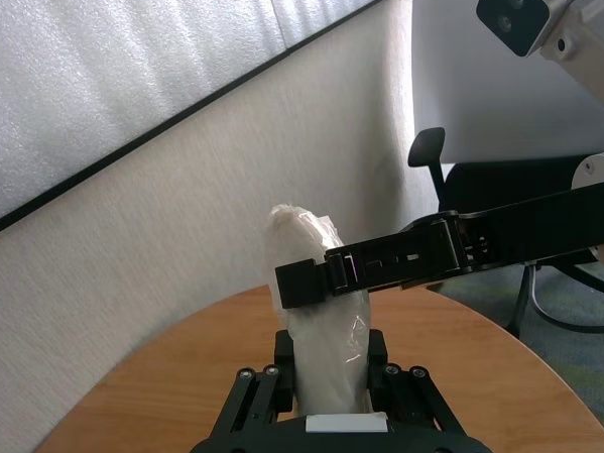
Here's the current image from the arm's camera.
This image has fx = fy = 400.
Relative to the camera, pixel (391, 16) sits at a depth of 119cm.
Relative to the camera, pixel (562, 285) sits at a depth of 140cm.
Relative to pixel (464, 247), pixel (582, 282) is further back by 112cm.
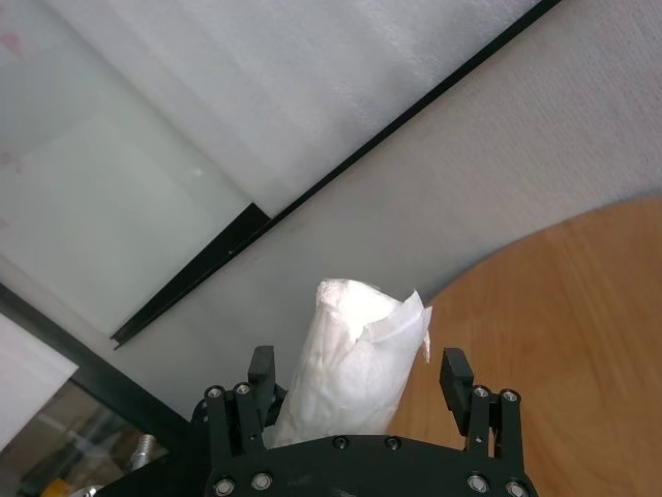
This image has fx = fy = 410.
Relative to the camera, pixel (54, 386) sits at a depth of 204cm.
Relative to the camera, pixel (53, 35) sits at a depth of 70cm.
Relative to the sandbag at pixel (352, 362), pixel (302, 310) is further back by 80cm.
